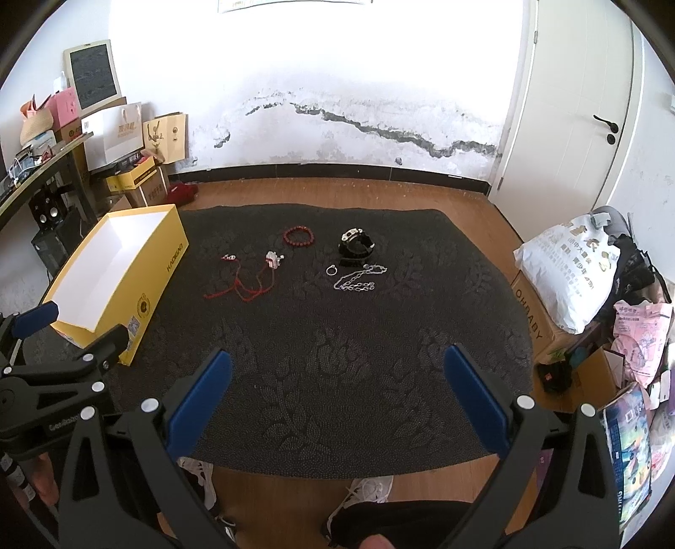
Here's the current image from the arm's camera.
Give me the direct distance from the surface at (405, 166) to the surface at (526, 124). Answer in centimeters. Tell me briefly.
Answer: That's roughly 94.1 cm.
distance camera the open yellow box @ (165, 262)
Answer in centimeters. Tell me briefly.
Answer: Roughly 41.5 cm.
Depth of the black watch from the viewer, in centimeters? Tell me briefly.
Answer: I'd estimate 48.1 cm.
Do you see a black patterned cloth anywhere? Answer yes or no.
Answer: yes
Determine the distance from the surface at (197, 330) to the surface at (486, 389). Answer in centimeters. Tell me briefly.
Answer: That's roughly 41.2 cm.
